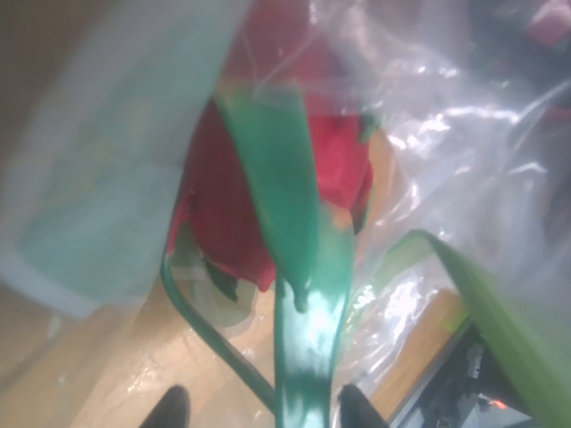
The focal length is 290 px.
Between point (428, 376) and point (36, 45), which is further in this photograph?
point (428, 376)

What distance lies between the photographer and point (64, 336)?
0.424ft

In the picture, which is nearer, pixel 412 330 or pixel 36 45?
pixel 36 45

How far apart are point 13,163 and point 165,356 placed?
4.65 inches

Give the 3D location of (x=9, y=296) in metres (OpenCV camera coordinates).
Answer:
(-0.125, 0.035, 0.117)

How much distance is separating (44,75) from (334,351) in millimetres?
162

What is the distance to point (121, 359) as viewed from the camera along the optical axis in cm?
14.4

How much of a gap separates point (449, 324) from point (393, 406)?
110 mm

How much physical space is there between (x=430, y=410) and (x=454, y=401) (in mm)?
30

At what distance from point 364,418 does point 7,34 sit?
190 mm

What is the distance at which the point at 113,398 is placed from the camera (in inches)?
5.61

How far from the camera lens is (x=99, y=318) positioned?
138mm

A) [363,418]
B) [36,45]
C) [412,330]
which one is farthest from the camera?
[412,330]

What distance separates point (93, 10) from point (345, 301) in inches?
6.56

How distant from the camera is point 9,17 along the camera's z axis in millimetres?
119

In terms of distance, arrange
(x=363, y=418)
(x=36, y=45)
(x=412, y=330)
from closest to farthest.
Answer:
(x=363, y=418) < (x=36, y=45) < (x=412, y=330)

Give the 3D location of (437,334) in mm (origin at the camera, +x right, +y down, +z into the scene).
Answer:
(162, 123, 325)

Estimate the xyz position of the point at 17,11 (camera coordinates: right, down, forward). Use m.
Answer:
(-0.116, -0.082, 0.120)

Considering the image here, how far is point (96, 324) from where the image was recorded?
5.40 inches

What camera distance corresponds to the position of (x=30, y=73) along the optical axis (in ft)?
0.402

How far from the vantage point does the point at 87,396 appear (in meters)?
0.135

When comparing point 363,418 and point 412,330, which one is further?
point 412,330

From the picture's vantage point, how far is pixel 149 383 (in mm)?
153
